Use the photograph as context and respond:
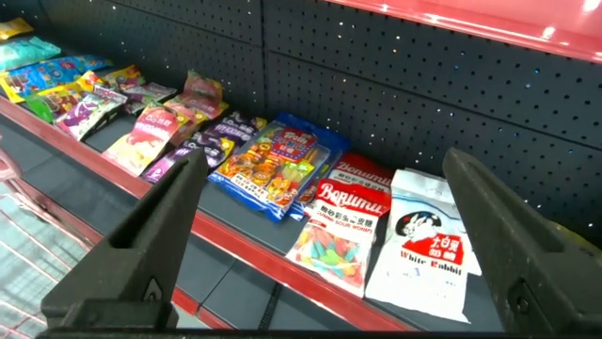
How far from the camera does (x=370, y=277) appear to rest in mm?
468

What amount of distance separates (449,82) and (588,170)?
0.251m

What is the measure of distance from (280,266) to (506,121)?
43.2 cm

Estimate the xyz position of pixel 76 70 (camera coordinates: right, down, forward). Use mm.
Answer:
(-614, -277, 837)

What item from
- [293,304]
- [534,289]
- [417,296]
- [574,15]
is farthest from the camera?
[293,304]

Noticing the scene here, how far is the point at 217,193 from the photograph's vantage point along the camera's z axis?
568 millimetres

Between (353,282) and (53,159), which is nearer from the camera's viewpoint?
(353,282)

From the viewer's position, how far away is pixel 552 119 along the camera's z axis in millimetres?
461

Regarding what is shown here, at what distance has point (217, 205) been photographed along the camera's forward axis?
0.552 m

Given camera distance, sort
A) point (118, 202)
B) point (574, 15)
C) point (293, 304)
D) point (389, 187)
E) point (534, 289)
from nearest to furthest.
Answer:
point (534, 289)
point (574, 15)
point (389, 187)
point (293, 304)
point (118, 202)

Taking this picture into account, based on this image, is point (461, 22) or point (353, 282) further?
point (353, 282)

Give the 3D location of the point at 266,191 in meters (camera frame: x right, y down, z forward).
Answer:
(-0.060, 0.036, 0.538)

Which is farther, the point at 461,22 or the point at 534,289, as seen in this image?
the point at 461,22

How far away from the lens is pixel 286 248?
50.1 cm

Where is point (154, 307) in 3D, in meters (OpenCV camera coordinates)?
(-0.030, 0.028, 0.063)

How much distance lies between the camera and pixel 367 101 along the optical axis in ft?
1.954

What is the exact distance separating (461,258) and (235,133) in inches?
19.10

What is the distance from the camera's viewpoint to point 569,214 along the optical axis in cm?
53.1

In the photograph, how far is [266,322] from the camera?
80.1 centimetres

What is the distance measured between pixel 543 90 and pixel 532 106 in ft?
0.088

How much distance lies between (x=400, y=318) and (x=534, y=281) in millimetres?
411

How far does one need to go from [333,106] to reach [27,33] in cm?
110.3

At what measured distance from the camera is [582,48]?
143mm
